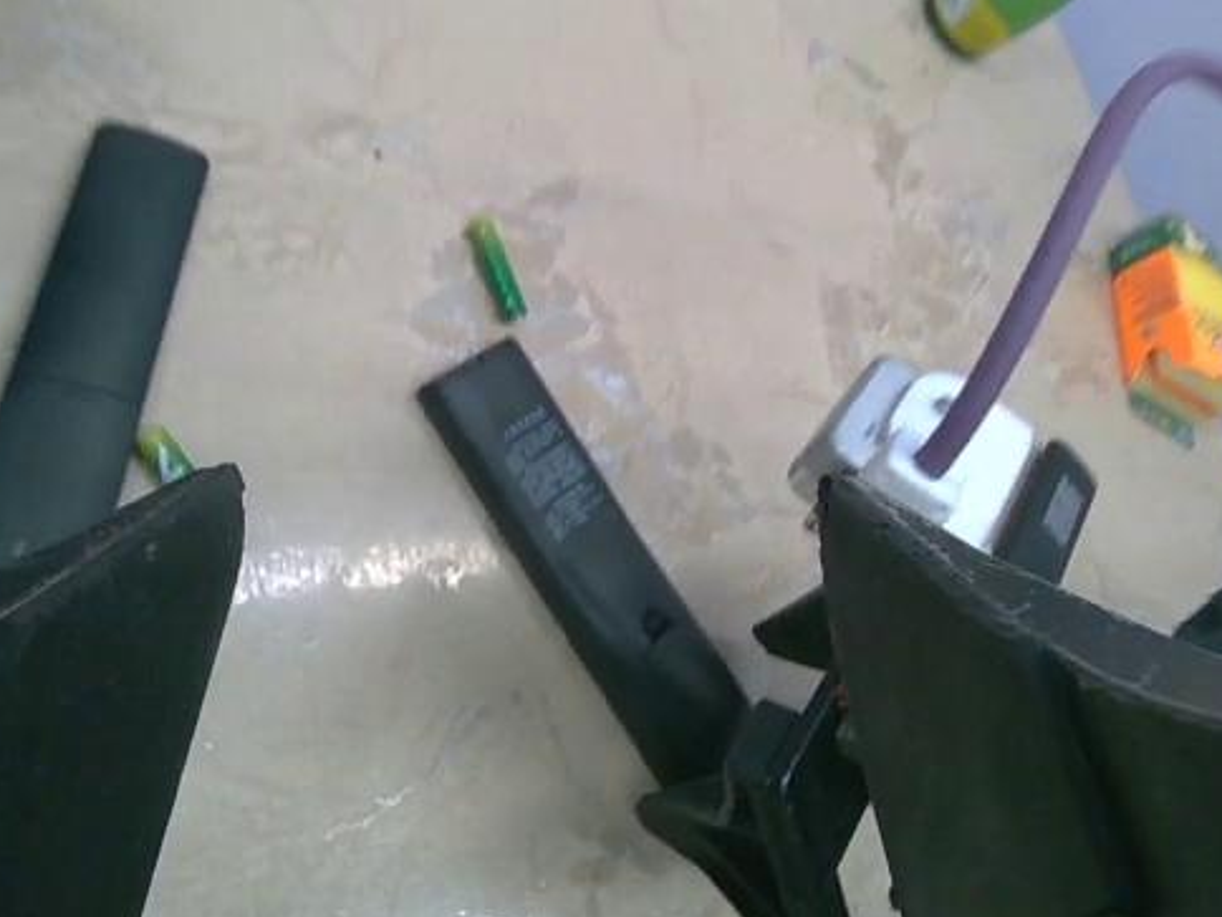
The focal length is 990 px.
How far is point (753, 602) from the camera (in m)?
0.408
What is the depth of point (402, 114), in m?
0.406
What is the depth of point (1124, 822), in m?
0.067
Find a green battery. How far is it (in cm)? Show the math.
Pixel: (483, 233)
Edge pixels: (477, 221), (517, 319)
Span in the image = sqrt((517 - 477)^2 + (319 - 221)^2) = 106 px
Actual span: about 4.3 cm
Distance = focal length * actual span / span in the image = 990 * 4.3 / 106 = 40.2 cm
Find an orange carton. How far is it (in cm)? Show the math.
Pixel: (1185, 344)
Edge pixels: (1155, 220), (1199, 419)
Span in the image = sqrt((1199 - 1155)^2 + (419 - 220)^2) = 204 px
Actual span: about 13.7 cm
Distance = focal length * actual span / span in the image = 990 * 13.7 / 204 = 66.5 cm
